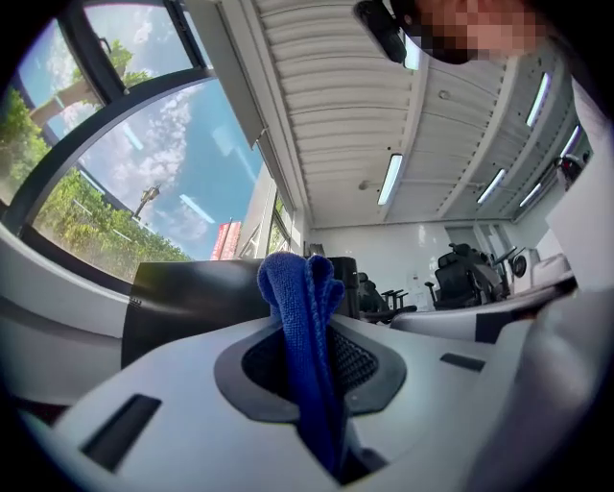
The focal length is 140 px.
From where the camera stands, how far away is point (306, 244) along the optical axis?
2.831 m

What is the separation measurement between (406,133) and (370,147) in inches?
25.79

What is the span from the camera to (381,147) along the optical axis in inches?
82.50

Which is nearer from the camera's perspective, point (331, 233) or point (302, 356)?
point (302, 356)

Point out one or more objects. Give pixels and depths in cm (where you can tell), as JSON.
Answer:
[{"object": "cloth", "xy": [305, 332], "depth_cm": 7.2}, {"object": "fridge", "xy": [192, 293]}]

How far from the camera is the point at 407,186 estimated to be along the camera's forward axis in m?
2.798

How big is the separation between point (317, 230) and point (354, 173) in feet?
6.058

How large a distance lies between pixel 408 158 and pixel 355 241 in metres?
2.279

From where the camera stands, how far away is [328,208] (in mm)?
3571

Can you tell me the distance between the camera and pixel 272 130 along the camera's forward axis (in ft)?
5.452

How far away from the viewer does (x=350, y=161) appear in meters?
2.421

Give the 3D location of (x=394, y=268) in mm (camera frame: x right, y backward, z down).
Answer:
(2195, -3206, 592)

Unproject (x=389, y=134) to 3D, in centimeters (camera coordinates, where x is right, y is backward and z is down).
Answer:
(138.6, -185.9, -183.3)

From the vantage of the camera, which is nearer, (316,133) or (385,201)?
(316,133)

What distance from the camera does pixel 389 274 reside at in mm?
3164

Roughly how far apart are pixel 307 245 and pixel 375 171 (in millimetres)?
2035

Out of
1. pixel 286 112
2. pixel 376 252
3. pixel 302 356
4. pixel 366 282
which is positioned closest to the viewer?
pixel 302 356

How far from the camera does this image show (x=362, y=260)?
344.1 cm
